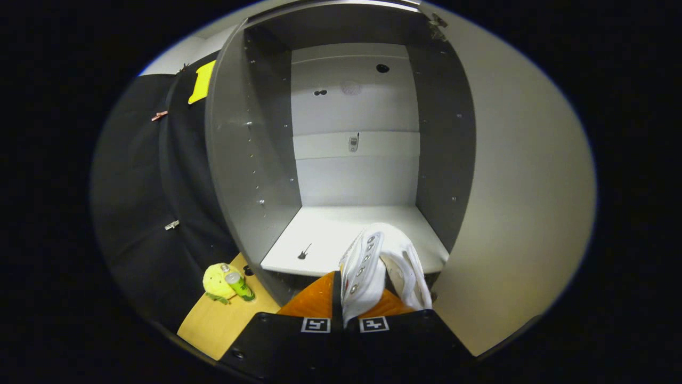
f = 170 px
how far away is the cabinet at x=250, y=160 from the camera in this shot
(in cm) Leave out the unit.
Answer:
26.0
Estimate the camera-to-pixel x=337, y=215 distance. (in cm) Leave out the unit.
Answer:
45.6
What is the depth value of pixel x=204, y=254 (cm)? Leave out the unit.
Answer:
73.4
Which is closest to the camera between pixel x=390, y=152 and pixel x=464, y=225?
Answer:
pixel x=464, y=225
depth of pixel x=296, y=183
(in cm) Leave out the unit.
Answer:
48.1
